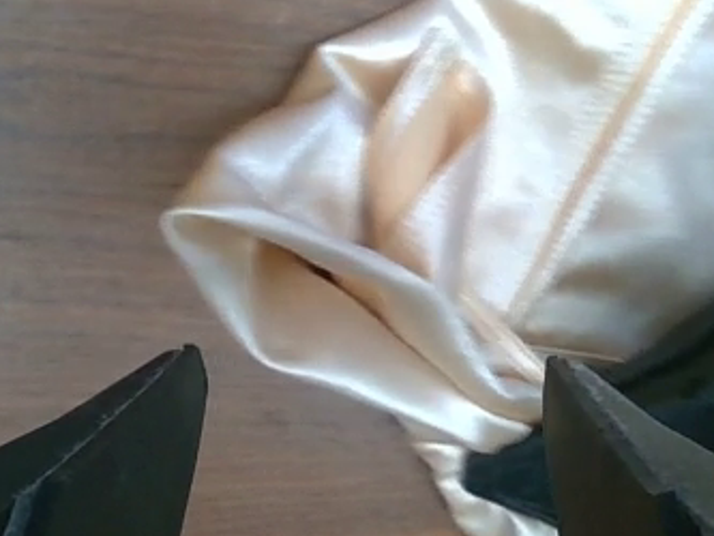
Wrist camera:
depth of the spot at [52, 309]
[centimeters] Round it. 25
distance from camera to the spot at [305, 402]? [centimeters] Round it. 27
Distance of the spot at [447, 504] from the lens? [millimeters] 287
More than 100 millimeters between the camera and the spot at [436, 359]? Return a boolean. true
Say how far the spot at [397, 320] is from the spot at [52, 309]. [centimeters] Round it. 10
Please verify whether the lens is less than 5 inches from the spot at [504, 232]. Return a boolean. false
